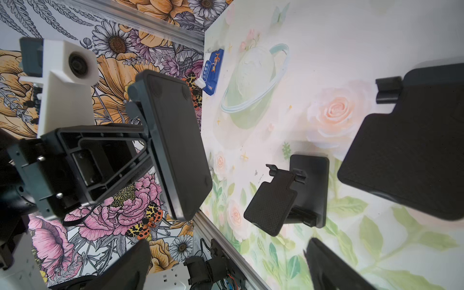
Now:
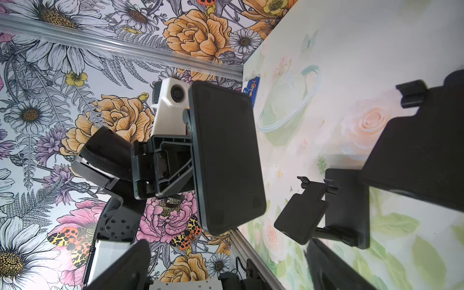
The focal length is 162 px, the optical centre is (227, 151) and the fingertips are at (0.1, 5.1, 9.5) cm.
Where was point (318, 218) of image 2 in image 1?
[288, 208]
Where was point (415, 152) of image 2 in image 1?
[391, 153]
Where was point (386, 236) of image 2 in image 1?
[339, 215]
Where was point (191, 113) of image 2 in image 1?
[145, 110]
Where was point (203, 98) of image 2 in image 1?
[155, 91]
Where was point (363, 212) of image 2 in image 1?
[321, 196]
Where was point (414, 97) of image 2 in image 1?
[389, 93]
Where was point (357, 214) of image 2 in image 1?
[316, 197]
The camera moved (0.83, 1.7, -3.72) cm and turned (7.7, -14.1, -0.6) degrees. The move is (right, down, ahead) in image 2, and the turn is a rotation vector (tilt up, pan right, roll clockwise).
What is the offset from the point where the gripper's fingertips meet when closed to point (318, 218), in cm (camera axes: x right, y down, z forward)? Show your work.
In image 1: (288, 208)
Lens distortion: small
Corrected for the turn = (288, 208) rotated by (-7.7, 14.1, 0.6) degrees = (345, 246)
Parallax in y = 246 - 218 = 28 px
Pixels from centre = 246 - 151 = 95 px
Depth = (focal length · move down - pixels from centre · move ahead) / parallax = (162 · 1.7 - 95 · (-3.72)) / 28 = (275.4 - (-353.4)) / 28 = 628.8 / 28 = 22.5 cm
Right of the camera ≈ 12.6 cm
Down from the camera ≈ 8.6 cm
Offset = (right, down, depth) - fingertips = (12.6, 8.6, 22.5) - (0.1, 5.1, 9.5) = (12.5, 3.5, 13.0) cm
Is that point where the fingertips would close? no
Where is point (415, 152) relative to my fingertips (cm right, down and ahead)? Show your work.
In image 1: (391, 153)
Lens distortion: small
Corrected for the turn = (391, 153) rotated by (-7.7, 14.1, 0.6) degrees = (505, 183)
Parallax in x = 505 - 415 = 90 px
Pixels from centre = 505 - 227 = 278 px
Depth = (focal length · move right - pixels from centre · move ahead) / parallax = (162 · 0.83 - 278 · (-3.72)) / 90 = (134.46 - (-1034.16)) / 90 = 1168.62 / 90 = 13.0 cm
Right of the camera = (x - centre x) · depth / focal length = (415 - 227) · 13.0 / 162 = 15.1 cm
Down from the camera = (y - centre y) · depth / focal length = (152 - 151) · 13.0 / 162 = 0.1 cm
Offset = (right, down, depth) - fingertips = (15.1, 0.1, 13.0) - (0.1, 5.1, 9.5) = (15.0, -5.0, 3.5) cm
Is that point where the fingertips would close? no
